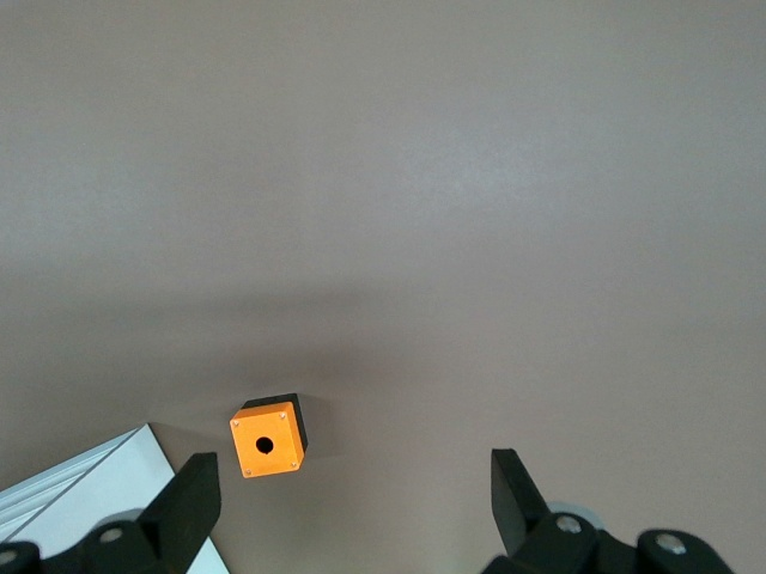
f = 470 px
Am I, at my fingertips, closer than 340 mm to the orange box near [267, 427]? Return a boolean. False
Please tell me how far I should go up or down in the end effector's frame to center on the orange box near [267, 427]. Down: 153 mm
